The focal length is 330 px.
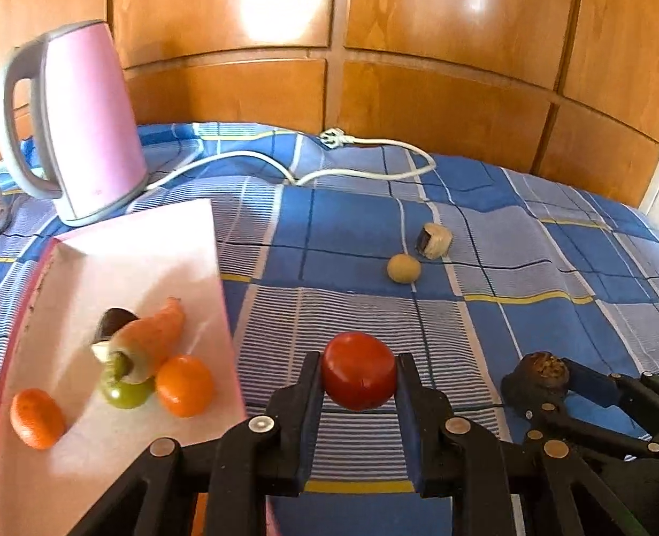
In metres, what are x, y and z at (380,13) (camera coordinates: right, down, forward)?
(0.064, -0.370, 0.368)

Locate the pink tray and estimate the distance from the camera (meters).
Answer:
(146,245), 0.288 meters

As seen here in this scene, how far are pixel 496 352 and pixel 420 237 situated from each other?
0.437ft

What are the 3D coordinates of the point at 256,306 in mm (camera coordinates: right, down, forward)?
(-56, 29, 247)

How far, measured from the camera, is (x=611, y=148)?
46.0cm

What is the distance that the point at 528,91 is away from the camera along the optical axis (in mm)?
425

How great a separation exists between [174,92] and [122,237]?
30.4 cm

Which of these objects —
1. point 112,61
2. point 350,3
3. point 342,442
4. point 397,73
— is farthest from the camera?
point 397,73

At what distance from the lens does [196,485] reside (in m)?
0.07

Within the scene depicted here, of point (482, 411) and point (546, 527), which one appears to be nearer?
point (546, 527)

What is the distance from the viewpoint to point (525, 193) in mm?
438

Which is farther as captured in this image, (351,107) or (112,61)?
(351,107)

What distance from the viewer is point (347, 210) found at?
1.136 ft

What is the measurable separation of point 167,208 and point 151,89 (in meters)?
0.32

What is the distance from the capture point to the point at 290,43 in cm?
40.5

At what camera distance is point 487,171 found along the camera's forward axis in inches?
18.06

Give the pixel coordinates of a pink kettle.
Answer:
(87, 122)

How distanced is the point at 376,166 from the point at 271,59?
235 mm

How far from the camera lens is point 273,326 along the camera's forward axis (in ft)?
0.77
